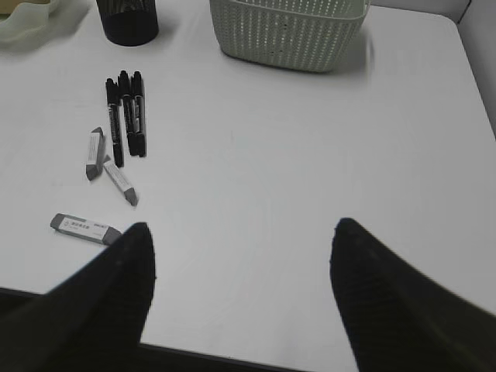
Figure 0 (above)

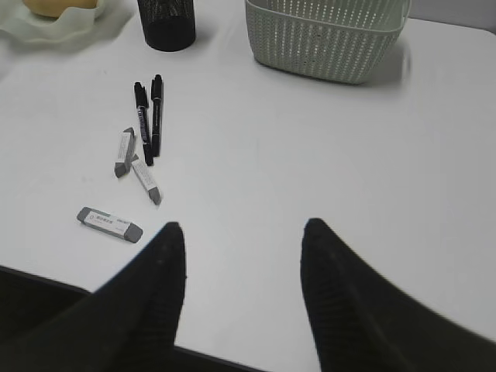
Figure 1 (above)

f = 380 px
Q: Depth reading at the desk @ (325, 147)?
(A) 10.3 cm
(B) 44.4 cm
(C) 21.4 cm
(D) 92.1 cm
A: (B)
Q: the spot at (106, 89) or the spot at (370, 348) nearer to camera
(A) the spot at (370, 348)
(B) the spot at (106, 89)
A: (A)
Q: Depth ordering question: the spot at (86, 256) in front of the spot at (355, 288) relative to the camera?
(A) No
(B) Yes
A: (A)
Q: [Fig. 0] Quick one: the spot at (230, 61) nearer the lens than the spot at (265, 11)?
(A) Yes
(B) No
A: (B)
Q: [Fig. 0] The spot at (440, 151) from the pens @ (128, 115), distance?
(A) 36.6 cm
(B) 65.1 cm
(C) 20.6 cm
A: (A)
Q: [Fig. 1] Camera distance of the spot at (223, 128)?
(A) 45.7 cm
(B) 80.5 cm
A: (A)
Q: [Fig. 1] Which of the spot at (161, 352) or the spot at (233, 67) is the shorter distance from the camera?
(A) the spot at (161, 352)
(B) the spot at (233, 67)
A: (A)
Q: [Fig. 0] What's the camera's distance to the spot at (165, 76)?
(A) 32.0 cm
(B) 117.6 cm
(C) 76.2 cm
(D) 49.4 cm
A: (D)
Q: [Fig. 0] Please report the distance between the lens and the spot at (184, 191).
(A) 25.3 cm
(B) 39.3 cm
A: (B)
